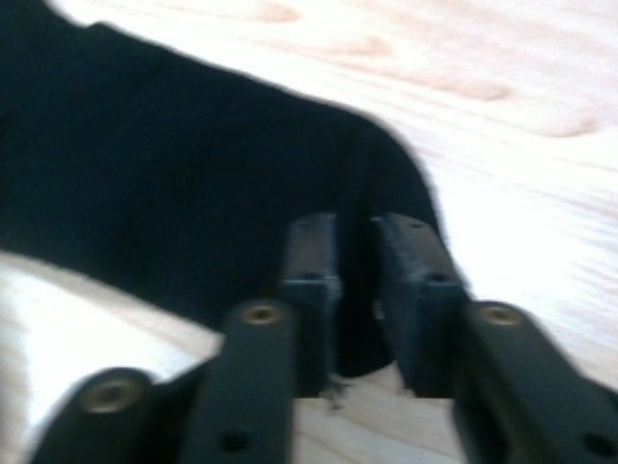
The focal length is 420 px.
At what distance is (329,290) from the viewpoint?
0.07m

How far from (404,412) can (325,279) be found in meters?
0.07

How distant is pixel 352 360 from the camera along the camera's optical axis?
3.84 inches

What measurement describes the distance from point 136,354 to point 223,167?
0.06 metres

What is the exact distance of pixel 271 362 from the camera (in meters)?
0.06

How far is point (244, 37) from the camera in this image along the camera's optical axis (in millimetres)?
156

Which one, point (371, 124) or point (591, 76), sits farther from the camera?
point (591, 76)

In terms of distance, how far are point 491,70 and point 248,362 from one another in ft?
0.48

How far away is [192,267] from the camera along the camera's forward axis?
0.11 meters

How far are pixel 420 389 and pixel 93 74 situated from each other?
0.14 meters

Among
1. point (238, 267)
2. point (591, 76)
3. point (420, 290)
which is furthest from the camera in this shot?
point (591, 76)

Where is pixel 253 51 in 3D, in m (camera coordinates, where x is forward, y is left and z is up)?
(0.154, 0.020, 0.066)

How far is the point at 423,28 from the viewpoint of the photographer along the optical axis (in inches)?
6.34

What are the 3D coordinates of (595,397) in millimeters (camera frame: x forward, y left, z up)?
(52, -36, -21)

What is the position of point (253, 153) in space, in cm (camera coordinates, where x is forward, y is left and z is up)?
(12.6, 1.6, 2.3)

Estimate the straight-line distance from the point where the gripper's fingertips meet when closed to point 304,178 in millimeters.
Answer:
26

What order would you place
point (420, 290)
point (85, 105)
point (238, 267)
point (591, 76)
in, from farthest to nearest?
1. point (591, 76)
2. point (85, 105)
3. point (238, 267)
4. point (420, 290)

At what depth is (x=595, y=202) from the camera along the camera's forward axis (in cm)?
14.3

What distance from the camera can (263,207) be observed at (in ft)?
0.39

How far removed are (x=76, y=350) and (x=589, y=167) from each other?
17.9cm

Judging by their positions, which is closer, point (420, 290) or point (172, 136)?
point (420, 290)

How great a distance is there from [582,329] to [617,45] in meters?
0.12

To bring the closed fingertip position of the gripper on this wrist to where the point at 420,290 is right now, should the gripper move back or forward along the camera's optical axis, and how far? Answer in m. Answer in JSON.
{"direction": "back", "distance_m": 0.039}

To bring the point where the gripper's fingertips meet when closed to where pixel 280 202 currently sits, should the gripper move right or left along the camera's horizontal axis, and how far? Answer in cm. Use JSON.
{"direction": "left", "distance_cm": 1.8}

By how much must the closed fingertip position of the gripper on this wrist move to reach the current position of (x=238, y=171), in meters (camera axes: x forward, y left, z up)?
(0.012, 0.031, 0.024)

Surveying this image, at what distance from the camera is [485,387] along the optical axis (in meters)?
0.06
